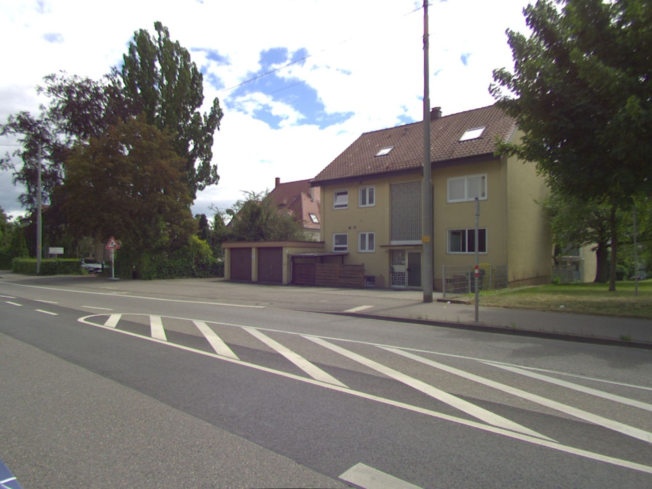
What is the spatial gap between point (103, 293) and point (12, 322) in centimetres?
1236

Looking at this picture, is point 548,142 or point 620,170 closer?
point 620,170

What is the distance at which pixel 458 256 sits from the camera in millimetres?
21952

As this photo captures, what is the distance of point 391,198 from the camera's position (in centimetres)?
2400

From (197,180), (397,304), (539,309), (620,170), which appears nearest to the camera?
(620,170)

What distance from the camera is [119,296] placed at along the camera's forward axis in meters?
19.3

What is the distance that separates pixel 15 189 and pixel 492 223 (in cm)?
4521

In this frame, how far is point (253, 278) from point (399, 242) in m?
9.31

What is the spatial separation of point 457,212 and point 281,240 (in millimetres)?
17434

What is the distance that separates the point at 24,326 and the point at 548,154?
13800 millimetres

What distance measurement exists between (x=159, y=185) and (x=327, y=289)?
15817 millimetres

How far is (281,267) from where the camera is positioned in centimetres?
2466

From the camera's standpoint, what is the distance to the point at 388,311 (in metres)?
12.7

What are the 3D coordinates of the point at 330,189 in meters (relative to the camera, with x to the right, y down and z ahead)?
(0.23, -3.40, 25.83)

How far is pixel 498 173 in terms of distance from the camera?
2081cm

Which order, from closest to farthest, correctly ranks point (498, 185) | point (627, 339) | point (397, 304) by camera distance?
point (627, 339) < point (397, 304) < point (498, 185)

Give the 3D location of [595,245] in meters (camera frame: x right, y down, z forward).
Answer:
(17.03, 0.06, 27.07)

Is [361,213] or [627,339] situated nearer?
[627,339]

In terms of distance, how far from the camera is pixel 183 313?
1266 cm

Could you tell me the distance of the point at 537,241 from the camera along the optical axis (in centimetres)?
2556

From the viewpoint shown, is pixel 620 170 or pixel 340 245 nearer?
pixel 620 170

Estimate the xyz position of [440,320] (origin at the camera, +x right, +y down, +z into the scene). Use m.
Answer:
(3.04, 1.96, 11.14)

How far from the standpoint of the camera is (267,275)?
998 inches
